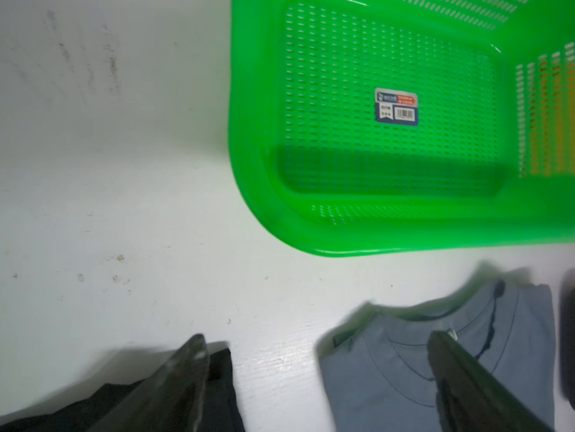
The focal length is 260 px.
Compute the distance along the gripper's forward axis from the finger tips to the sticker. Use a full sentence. The axial distance from the jaws to the sticker is 23.8 centimetres.
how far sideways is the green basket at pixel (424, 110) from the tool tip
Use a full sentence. The lateral shift required before the jaws line up with the green basket is 12.0 centimetres right.
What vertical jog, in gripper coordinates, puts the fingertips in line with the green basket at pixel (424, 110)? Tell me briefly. It's 3.7 centimetres up in the gripper's frame.
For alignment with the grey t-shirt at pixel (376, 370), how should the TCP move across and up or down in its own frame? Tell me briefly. Move 5.3 centimetres right and 16.6 centimetres down.
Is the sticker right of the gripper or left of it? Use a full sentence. Compared with the jaws, the sticker is off to the right.
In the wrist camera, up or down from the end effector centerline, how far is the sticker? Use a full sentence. On the wrist cam picture, the sticker is away from where the fingers aim, vertically, by 4.5 centimetres up.
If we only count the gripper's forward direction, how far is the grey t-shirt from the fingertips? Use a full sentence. To be level with the grey t-shirt, the gripper must still advance 9.2 centimetres.
